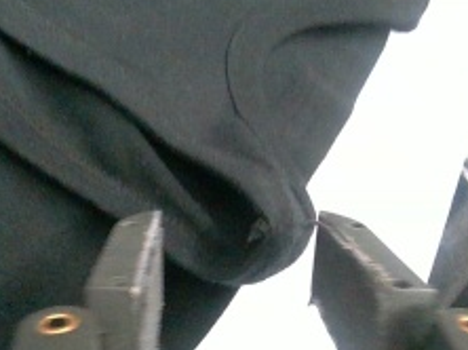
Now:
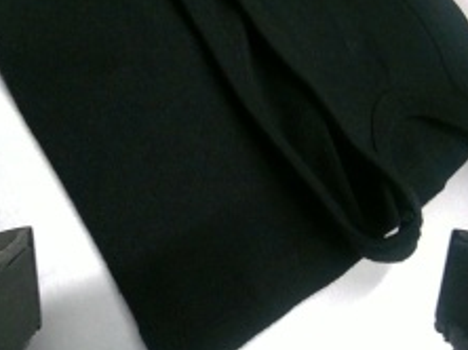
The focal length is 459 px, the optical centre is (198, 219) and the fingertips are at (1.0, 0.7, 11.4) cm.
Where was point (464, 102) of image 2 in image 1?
out of view
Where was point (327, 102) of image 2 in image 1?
[127, 96]
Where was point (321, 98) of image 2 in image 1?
[117, 93]
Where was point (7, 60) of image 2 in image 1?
out of view
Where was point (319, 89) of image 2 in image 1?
[112, 82]
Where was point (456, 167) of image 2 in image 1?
[367, 72]
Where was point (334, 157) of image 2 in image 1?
[158, 166]
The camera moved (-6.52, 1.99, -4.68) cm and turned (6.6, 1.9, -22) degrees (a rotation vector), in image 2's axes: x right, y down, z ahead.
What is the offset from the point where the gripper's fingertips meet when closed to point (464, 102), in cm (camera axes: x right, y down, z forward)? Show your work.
Same point in image 1: out of view, so can't triangulate
Depth by eye ≈ 29.2 cm
Right of the camera ≈ 17.1 cm
Down from the camera ≈ -7.5 cm
Offset = (right, down, depth) - fingertips = (17.1, -7.5, 29.2) - (1.0, 0.7, 11.4) = (16.1, -8.2, 17.8) cm
Between the fingers? no
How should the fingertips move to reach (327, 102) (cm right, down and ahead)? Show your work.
Same point in image 1: (127, 96)
Lens distortion: small
Without the rotation = (127, 96) rotated by (-6.6, -1.9, 22) degrees = (154, 130)
Disparity in x = 154 - 327 = -173 px
Pixels from centre = 154 - 198 = -44 px
Depth = (focal length × move right - pixels from centre × move ahead) / disparity = (459 × (-6.52) - (-44) × (-4.68)) / (-173) = (-2992.68 - 205.92) / (-173) = -3198.6 / (-173) = 18.5 cm
Right of the camera = (x - centre x) × depth / focal length = (327 - 198) × 18.5 / 459 = 5.2 cm
Down from the camera = (y - centre y) × depth / focal length = (102 - 219) × 18.5 / 459 = -4.7 cm
Offset = (right, down, depth) - fingertips = (5.2, -4.7, 18.5) - (1.0, 0.7, 11.4) = (4.2, -5.4, 7.1) cm
Between the fingers? no
